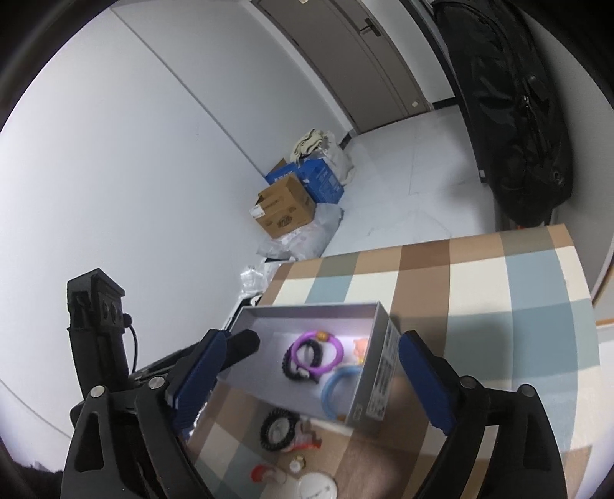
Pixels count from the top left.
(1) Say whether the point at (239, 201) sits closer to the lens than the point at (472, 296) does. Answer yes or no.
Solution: no
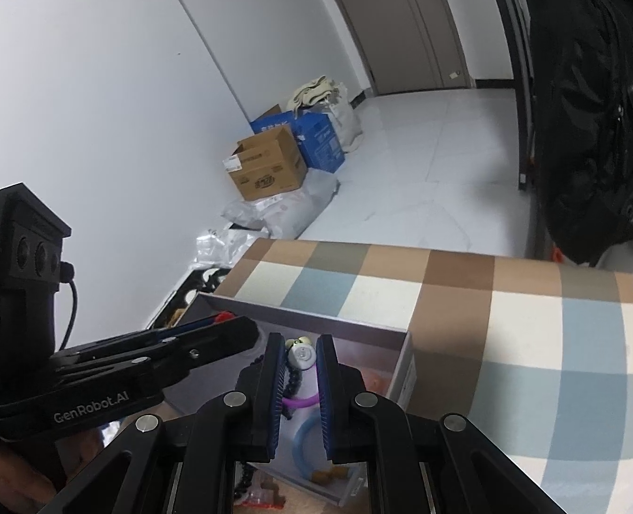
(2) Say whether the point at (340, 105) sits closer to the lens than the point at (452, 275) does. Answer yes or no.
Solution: no
